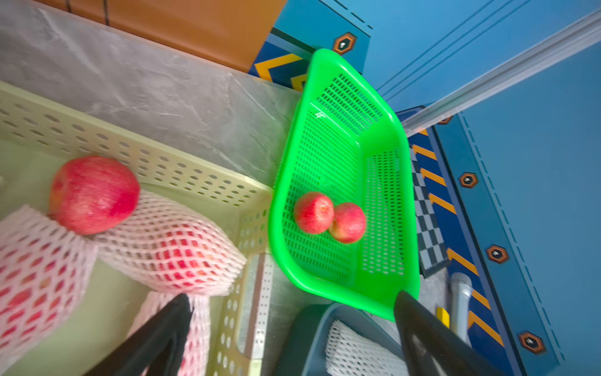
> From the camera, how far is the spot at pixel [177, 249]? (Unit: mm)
181 mm
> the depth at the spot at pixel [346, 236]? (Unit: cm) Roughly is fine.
33 cm
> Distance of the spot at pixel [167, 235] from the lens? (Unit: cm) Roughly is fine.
19 cm
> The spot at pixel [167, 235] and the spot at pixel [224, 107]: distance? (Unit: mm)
205 mm
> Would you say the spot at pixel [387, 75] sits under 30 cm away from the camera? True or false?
false
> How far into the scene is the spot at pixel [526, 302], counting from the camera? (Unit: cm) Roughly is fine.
52 cm
